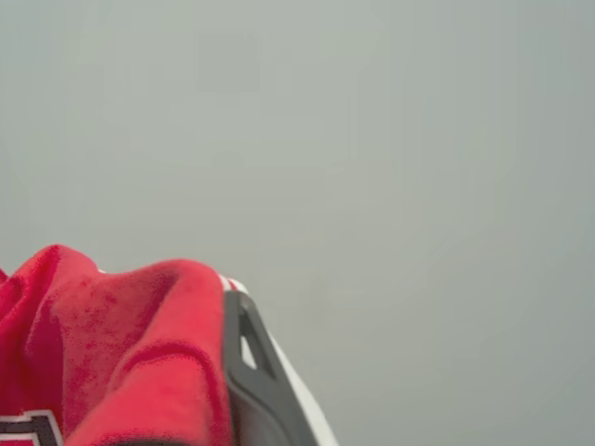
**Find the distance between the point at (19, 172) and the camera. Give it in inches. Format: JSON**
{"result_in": 22.1}

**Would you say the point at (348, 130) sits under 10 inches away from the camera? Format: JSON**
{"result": false}

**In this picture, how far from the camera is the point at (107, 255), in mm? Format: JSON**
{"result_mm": 549}

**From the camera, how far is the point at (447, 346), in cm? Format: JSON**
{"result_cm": 50.0}

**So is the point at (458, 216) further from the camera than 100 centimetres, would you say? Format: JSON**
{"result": false}

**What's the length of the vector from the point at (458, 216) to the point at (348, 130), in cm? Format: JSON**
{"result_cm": 12.7}

